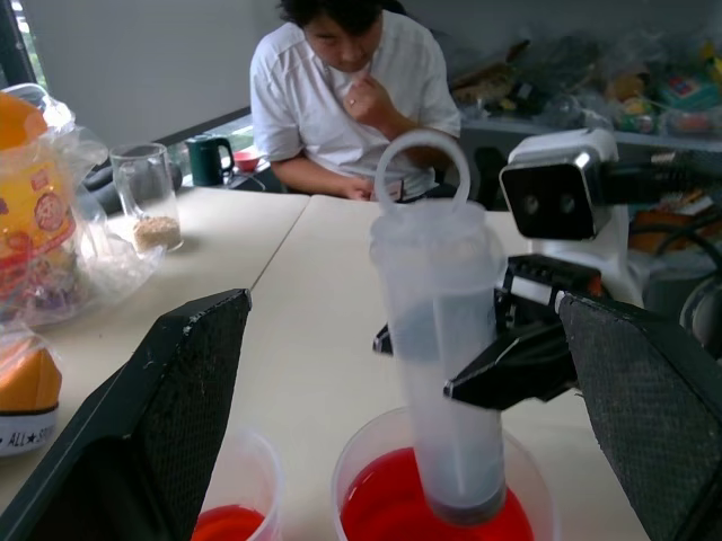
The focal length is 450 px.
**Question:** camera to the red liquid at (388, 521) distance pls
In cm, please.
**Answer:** 22.6 cm

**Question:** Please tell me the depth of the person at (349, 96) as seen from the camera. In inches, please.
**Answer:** 37.1 in

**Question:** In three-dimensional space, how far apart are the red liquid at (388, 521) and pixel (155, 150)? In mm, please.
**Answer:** 500 mm

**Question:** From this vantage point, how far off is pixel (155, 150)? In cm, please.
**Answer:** 54.5 cm

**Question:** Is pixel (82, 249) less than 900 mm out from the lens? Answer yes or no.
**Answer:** yes

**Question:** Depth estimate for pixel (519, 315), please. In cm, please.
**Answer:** 19.8 cm

